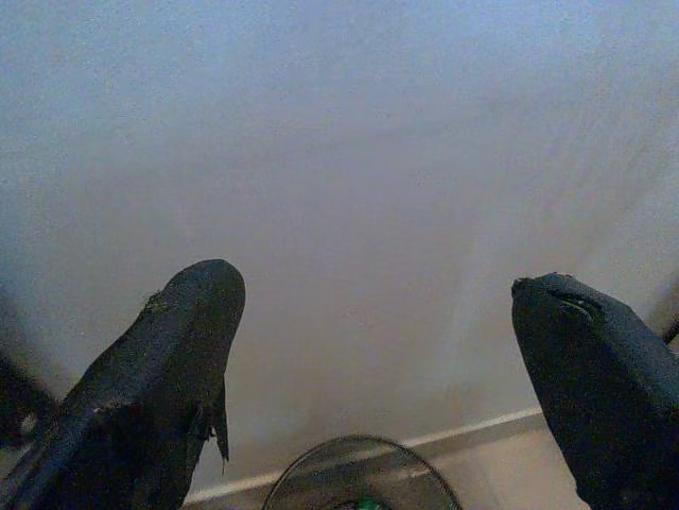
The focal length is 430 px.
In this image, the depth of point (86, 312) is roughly 35 centimetres.
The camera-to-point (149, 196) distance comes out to 28 centimetres.
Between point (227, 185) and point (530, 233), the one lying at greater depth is point (530, 233).
